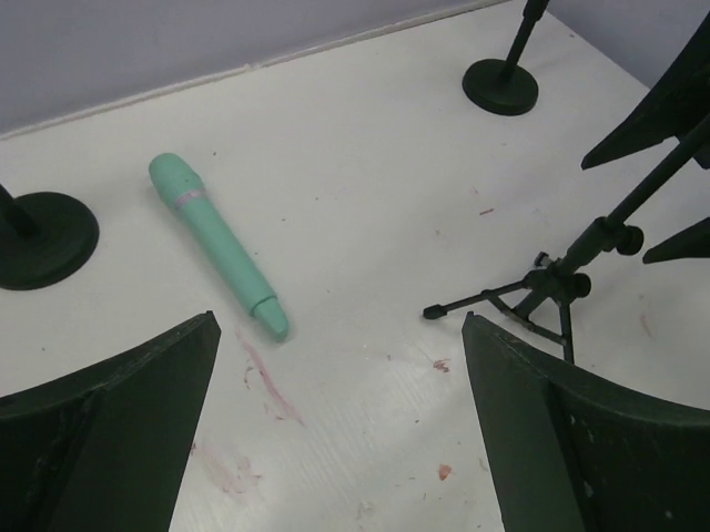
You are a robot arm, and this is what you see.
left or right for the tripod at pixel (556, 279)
Right
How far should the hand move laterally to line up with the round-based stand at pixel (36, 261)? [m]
Left: 0.298 m
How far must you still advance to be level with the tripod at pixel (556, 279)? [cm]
13.8 cm
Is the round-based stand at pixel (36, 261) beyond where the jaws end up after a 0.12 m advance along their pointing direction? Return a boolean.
True
